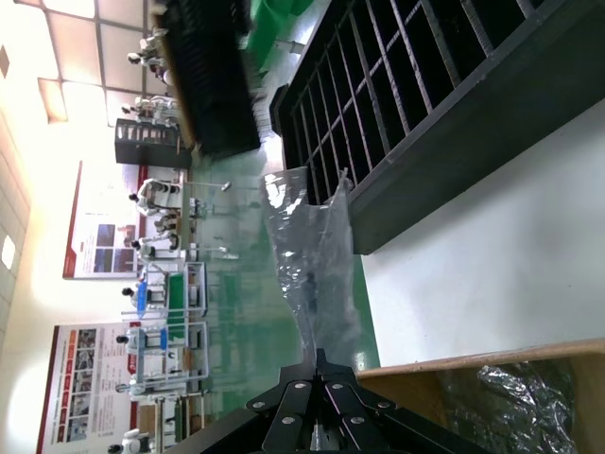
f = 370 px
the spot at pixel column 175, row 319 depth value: 6.19 m
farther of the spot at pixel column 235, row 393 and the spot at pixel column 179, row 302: the spot at pixel column 179, row 302
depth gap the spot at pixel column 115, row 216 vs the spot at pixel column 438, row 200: 6.79 m
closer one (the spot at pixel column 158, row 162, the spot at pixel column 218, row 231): the spot at pixel column 218, row 231
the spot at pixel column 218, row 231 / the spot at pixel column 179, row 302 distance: 1.42 m
